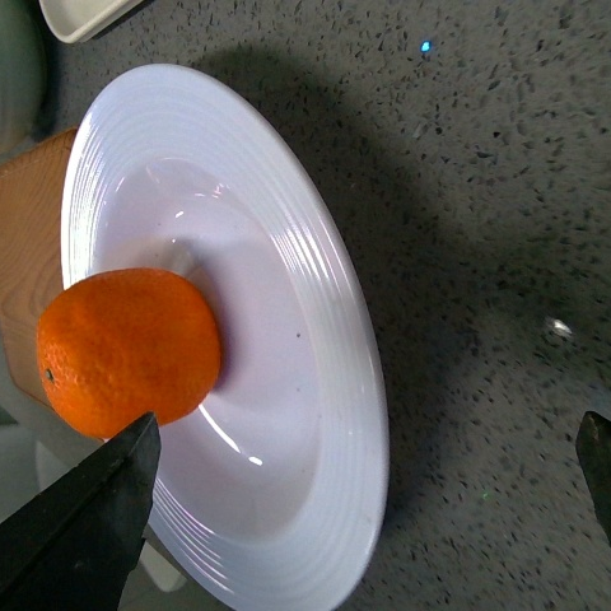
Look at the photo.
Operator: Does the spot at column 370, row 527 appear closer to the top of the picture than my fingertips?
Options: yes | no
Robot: no
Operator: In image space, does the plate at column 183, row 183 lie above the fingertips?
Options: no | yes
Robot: yes
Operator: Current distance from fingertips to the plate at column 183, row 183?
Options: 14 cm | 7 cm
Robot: 14 cm
